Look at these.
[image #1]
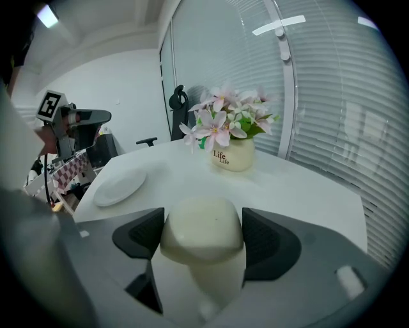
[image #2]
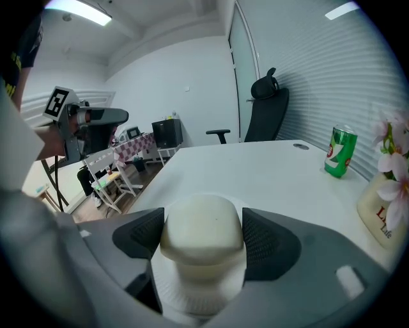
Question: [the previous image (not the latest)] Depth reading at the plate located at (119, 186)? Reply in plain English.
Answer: That's 20.4 centimetres.

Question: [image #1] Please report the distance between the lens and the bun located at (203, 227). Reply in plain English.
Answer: About 6.5 centimetres.

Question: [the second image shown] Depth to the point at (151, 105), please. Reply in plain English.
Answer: Close to 173.8 centimetres.

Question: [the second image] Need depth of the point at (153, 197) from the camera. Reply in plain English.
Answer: Around 17.3 centimetres.

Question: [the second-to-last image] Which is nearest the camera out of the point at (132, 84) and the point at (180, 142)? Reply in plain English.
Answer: The point at (180, 142) is closest.

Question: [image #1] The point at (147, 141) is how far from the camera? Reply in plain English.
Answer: I'd say 100.5 centimetres.

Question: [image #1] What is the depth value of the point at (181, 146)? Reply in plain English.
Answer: Roughly 47.0 centimetres.

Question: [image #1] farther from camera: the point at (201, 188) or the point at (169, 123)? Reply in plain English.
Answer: The point at (169, 123) sits farther back.

